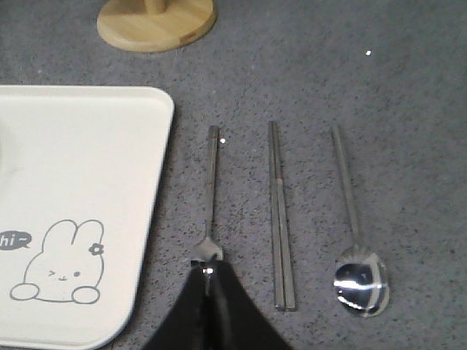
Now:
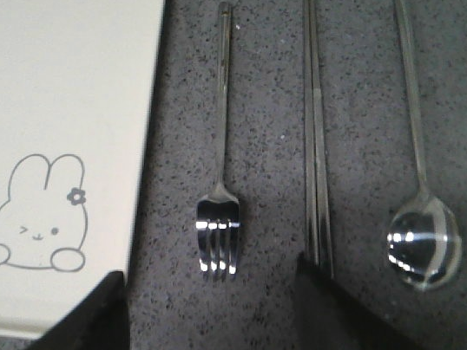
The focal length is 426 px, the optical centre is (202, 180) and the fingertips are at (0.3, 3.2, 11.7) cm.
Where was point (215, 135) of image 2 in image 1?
[205, 208]
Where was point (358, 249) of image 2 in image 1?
[314, 287]
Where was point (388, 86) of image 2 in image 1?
[330, 179]
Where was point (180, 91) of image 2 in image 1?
[179, 179]
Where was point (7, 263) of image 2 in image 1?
[35, 298]
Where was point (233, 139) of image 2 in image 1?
[218, 211]
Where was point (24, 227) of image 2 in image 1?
[52, 271]
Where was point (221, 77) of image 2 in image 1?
[210, 171]
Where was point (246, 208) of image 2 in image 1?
[228, 258]
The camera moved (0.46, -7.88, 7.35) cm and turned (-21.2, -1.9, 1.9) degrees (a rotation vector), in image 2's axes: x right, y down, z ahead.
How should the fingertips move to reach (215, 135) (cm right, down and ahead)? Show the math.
Same point in image 1: (205, 208)
Lens distortion: small
Without the rotation = (205, 208) rotated by (21.2, 1.9, -1.9) degrees = (218, 46)
Shift in y = 46 - 135 = -89 px
Pixels from centre = 46 - 180 = -134 px
Depth = (focal length * move down - pixels from centre * move ahead) / shift = (426 * (-7.88) - (-134) * 7.35) / (-89) = (-3356.88 - (-984.9)) / (-89) = -2371.98 / (-89) = 26.7 cm
Right of the camera = (x - centre x) * depth / focal length = (215 - 202) * 26.7 / 426 = 0.8 cm
Down from the camera = (y - centre y) * depth / focal length = (135 - 180) * 26.7 / 426 = -2.8 cm
Offset = (right, down, depth) - fingertips = (0.8, -2.8, 26.7) - (0.3, 3.2, 11.7) = (0.5, -6.0, 15.0) cm
If I closed now, would that point be between the fingertips? no
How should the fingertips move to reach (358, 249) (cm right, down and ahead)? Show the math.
Same point in image 1: (314, 287)
Lens distortion: small
Without the rotation = (314, 287) rotated by (21.2, 1.9, -1.9) degrees = (328, 123)
Shift in y = 123 - 249 = -126 px
Pixels from centre = 123 - 180 = -57 px
Depth = (focal length * move down - pixels from centre * move ahead) / shift = (426 * (-7.88) - (-57) * 7.35) / (-126) = (-3356.88 - (-418.95)) / (-126) = -2937.93 / (-126) = 23.3 cm
Right of the camera = (x - centre x) * depth / focal length = (358 - 202) * 23.3 / 426 = 8.5 cm
Down from the camera = (y - centre y) * depth / focal length = (249 - 180) * 23.3 / 426 = 3.8 cm
Offset = (right, down, depth) - fingertips = (8.5, 3.8, 23.3) - (0.3, 3.2, 11.7) = (8.2, 0.6, 11.6) cm
If I closed now, would that point be between the fingertips? no
